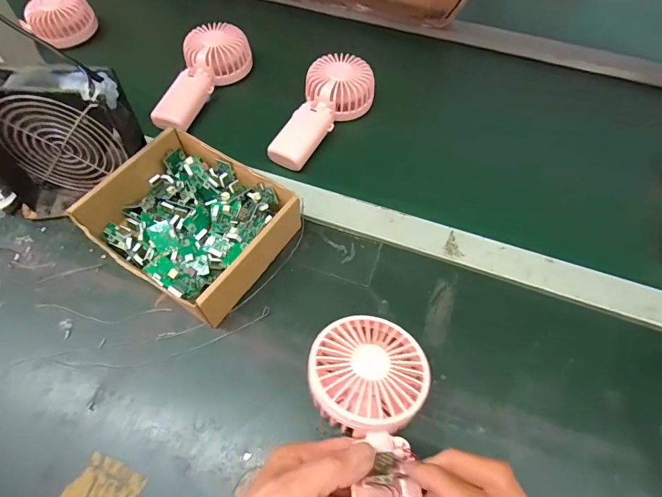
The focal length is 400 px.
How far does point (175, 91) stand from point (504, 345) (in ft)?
1.53

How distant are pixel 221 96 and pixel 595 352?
67.1cm

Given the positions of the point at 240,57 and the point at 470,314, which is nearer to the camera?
the point at 470,314

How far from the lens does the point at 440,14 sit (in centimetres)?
58.1

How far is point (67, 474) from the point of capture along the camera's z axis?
0.972ft

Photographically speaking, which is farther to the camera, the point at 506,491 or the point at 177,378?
the point at 177,378

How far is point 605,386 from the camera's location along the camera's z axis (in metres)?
0.34

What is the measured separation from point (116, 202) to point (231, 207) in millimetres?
111

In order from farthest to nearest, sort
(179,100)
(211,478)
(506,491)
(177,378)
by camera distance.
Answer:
(179,100) → (177,378) → (211,478) → (506,491)

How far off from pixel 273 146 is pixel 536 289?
1.039ft

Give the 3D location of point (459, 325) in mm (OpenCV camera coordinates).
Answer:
(119, 71, 368)

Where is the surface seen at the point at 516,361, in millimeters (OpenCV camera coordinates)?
(165, 101, 352)

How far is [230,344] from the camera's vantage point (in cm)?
35.0

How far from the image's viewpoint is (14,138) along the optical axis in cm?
36.0

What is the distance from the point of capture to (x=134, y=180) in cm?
39.5

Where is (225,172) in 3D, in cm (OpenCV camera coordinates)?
(-10.7, -7.7, 40.2)

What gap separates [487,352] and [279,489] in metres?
0.22

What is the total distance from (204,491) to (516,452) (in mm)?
240

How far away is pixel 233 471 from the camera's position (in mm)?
303

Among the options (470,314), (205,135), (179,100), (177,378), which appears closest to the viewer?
(177,378)

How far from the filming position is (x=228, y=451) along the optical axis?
0.31 meters

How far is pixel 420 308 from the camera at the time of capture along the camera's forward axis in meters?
0.37

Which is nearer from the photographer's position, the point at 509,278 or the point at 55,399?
the point at 55,399
